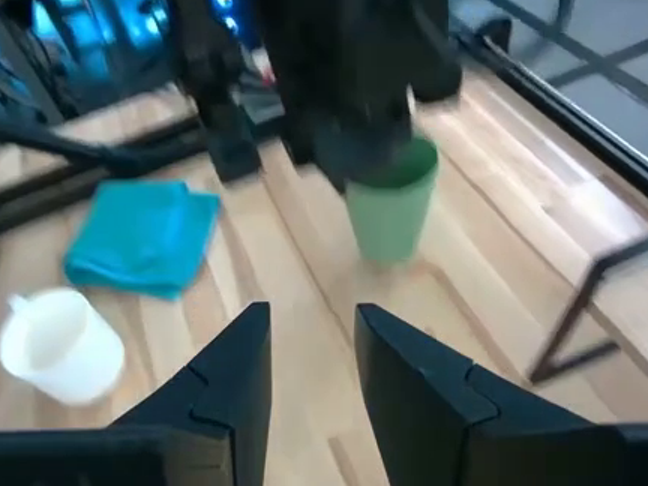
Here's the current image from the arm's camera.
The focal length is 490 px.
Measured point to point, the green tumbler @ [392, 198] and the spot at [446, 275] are 13 centimetres apart.
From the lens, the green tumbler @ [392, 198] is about 42 centimetres away.
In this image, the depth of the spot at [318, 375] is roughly 46 centimetres.
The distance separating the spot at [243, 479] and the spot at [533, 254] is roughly 51 centimetres.
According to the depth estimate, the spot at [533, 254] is 52 centimetres from the camera.
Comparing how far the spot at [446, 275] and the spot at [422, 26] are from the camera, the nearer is the spot at [422, 26].
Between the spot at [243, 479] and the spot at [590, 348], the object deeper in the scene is the spot at [590, 348].
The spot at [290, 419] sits 44 centimetres from the camera.
